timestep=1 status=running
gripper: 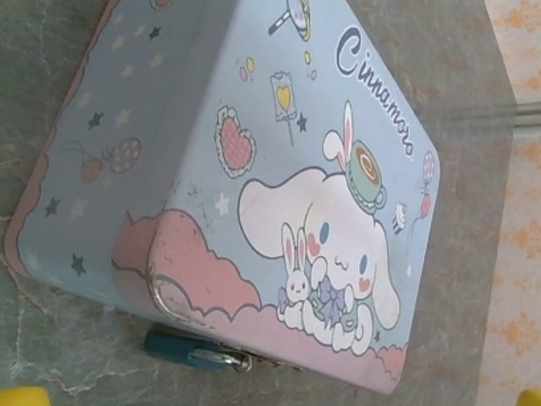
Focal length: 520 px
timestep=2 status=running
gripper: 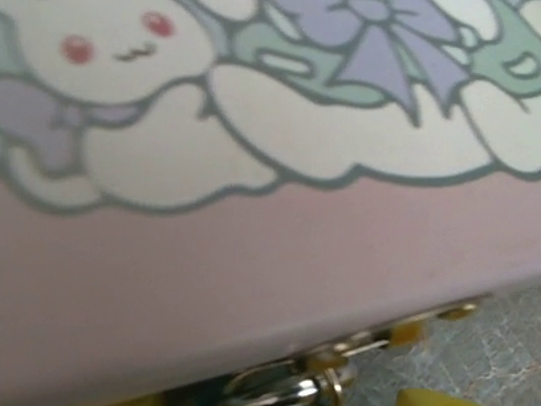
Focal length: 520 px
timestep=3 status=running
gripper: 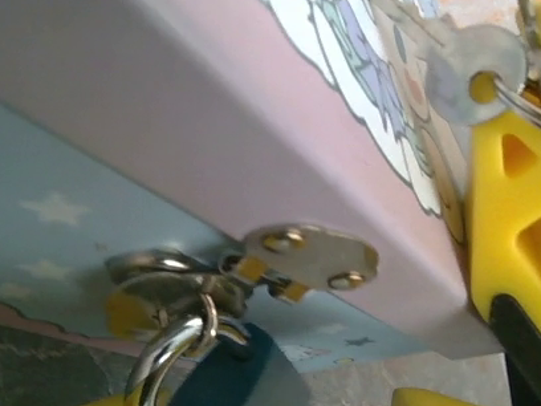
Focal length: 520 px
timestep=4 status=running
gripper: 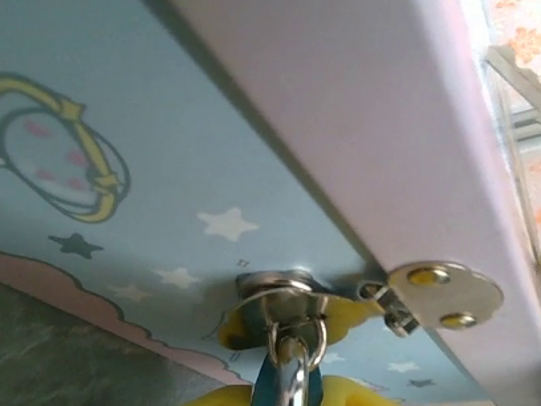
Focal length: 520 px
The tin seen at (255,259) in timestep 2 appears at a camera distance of 5.5 centimeters.
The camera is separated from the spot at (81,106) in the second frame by 5.3 centimeters.
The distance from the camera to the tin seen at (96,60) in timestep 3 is 3.7 centimeters.
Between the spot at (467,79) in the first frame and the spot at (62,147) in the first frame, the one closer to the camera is the spot at (62,147) in the first frame.
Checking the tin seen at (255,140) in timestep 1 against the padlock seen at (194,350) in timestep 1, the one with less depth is the tin.
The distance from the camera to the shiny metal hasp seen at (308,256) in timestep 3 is 5.9 centimeters.
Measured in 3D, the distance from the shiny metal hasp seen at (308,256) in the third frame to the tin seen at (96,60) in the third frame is 3.2 centimeters.
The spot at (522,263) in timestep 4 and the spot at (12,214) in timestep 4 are 6.6 centimeters apart.
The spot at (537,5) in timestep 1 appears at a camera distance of 63.3 centimeters.
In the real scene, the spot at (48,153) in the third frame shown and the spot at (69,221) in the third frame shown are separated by 1.3 centimeters, point to point.
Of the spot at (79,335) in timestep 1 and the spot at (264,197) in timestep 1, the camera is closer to the spot at (264,197) in timestep 1.
